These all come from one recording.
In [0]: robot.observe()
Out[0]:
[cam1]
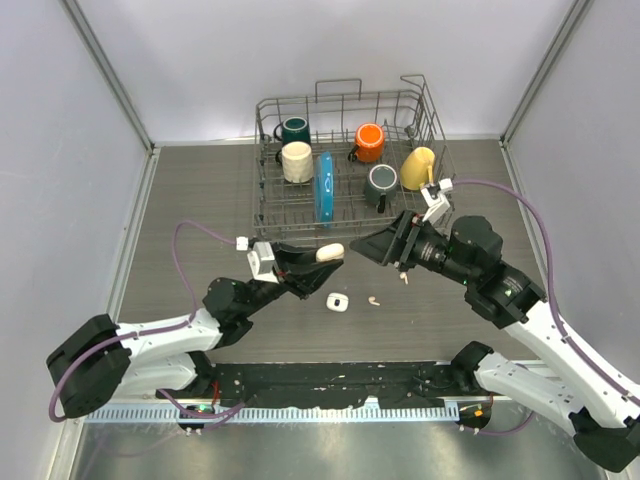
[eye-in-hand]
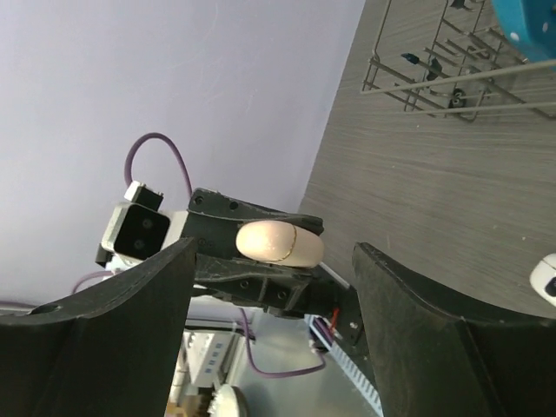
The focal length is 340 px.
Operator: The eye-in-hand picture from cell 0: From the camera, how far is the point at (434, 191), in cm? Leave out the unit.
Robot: 47.4
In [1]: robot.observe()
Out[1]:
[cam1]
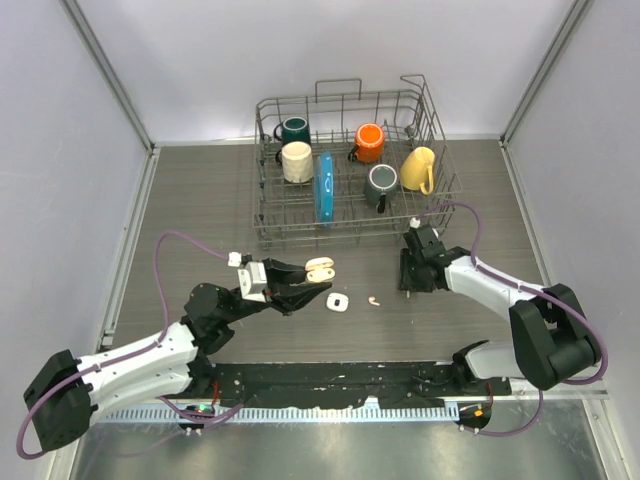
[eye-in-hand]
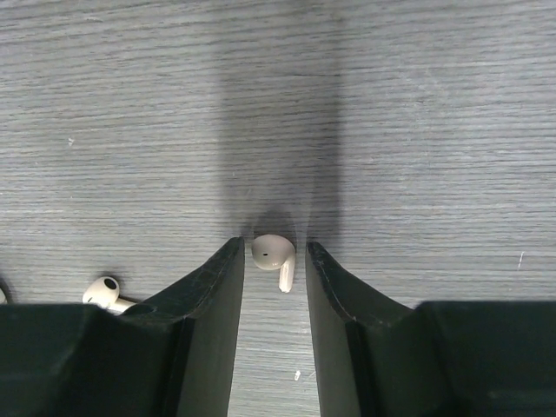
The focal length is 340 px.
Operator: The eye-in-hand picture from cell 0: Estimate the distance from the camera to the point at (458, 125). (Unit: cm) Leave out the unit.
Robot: 46.1
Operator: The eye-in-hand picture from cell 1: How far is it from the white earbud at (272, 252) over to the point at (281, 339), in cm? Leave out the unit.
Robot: 6.0
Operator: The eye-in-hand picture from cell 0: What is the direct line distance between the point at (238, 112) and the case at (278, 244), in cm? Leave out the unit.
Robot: 64.4
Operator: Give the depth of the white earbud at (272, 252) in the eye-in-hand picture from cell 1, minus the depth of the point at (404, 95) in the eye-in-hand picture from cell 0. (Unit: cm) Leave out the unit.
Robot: -42.7
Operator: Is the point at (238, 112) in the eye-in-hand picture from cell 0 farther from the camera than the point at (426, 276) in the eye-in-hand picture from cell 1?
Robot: yes
